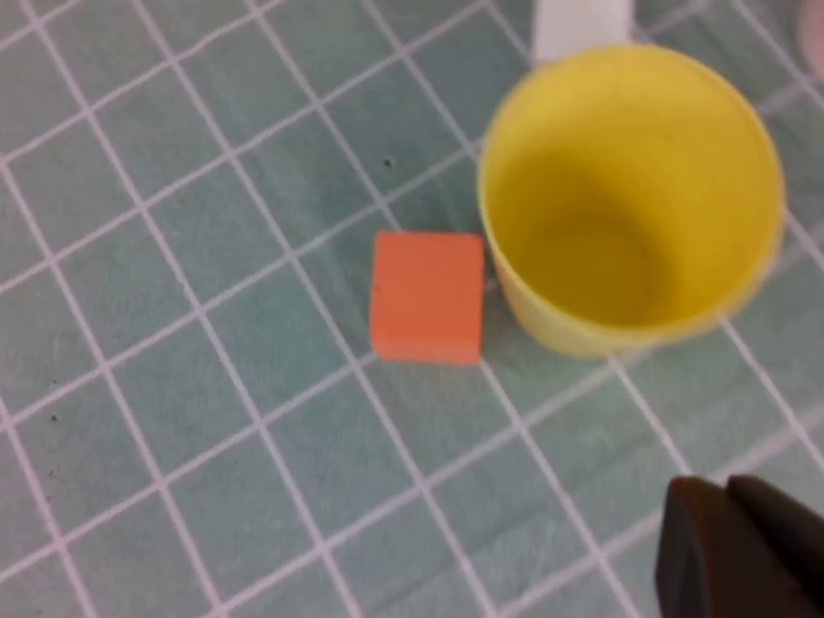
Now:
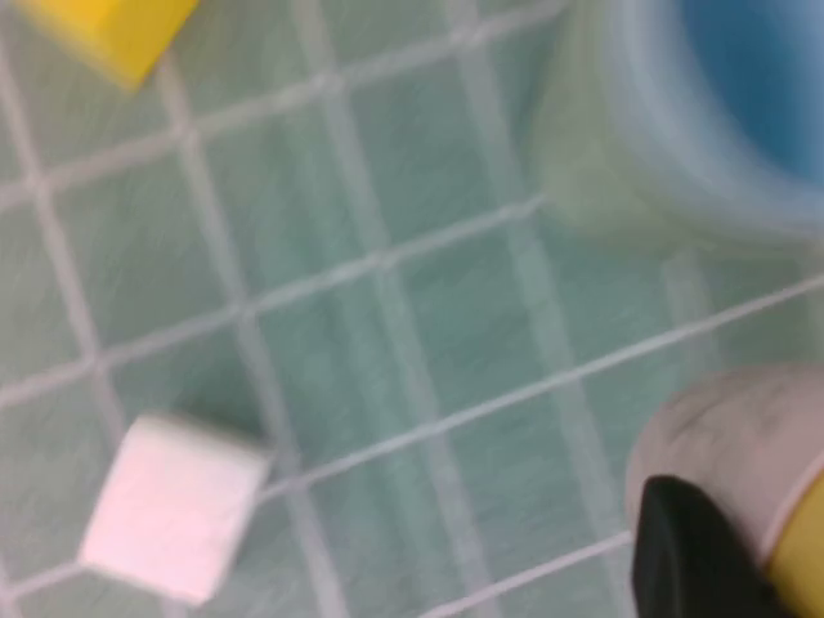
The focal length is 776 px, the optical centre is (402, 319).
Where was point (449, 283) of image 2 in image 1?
out of view
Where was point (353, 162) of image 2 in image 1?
out of view
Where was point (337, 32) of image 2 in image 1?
out of view
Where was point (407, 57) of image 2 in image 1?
out of view
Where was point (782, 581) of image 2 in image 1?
on the gripper
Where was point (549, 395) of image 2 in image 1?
out of view
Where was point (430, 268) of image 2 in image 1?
out of view
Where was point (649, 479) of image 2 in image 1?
on the gripper
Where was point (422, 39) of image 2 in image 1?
out of view
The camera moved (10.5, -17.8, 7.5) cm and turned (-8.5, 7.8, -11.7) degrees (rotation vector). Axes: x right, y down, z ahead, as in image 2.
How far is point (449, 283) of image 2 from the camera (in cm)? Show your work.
In image 1: out of view, so can't triangulate
Depth ≈ 24.1 cm
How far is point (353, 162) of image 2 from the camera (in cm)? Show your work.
In image 1: out of view, so can't triangulate
Depth ≈ 23.6 cm
